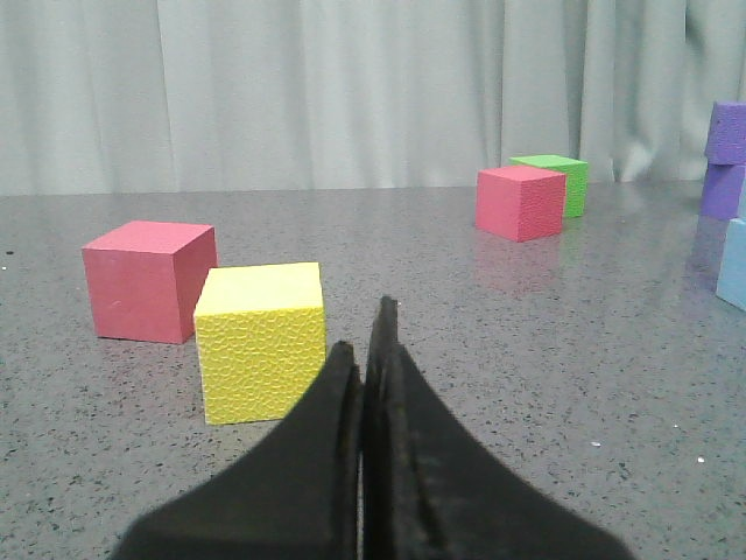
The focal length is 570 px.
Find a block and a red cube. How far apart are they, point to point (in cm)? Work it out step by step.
Block: pixel (146, 268), depth ≈ 34.8 cm
Red cube: pixel (519, 197), depth ≈ 53.4 cm
Offset across the image ≈ 27.9 cm
Depth offset = 53.4 - 34.8 = 18.6 cm
Straight-line distance = sqrt(offset across the image^2 + depth offset^2) = sqrt(27.9^2 + 18.6^2) = 33.5 cm
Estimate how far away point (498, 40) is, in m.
0.733
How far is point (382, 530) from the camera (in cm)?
7.5
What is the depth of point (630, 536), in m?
0.216
